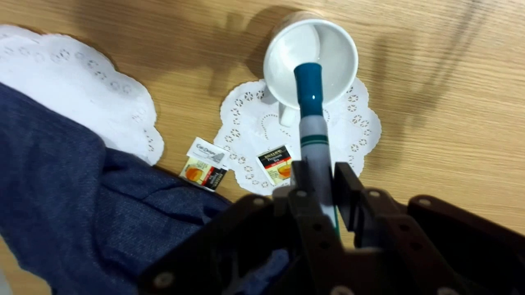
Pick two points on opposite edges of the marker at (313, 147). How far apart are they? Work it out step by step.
True span ~ 1.7 cm
Edge pixels: (301, 149), (329, 146)
Span in the image = sqrt((329 - 301)**2 + (149 - 146)**2) = 28 px
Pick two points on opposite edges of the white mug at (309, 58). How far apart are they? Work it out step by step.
True span ~ 9.2 cm
Edge pixels: (266, 83), (350, 36)
Span in the image = sqrt((350 - 266)**2 + (83 - 36)**2) = 96 px
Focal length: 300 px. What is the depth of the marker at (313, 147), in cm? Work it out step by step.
Depth = focal length * true span / span in the image = 300 * 1.7 / 28 = 18.2 cm
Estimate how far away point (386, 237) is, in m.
0.094
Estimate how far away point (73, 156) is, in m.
0.434
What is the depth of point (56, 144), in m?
0.435
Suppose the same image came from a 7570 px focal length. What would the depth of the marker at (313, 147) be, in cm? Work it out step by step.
Depth = focal length * true span / span in the image = 7570 * 1.7 / 28 = 459.6 cm
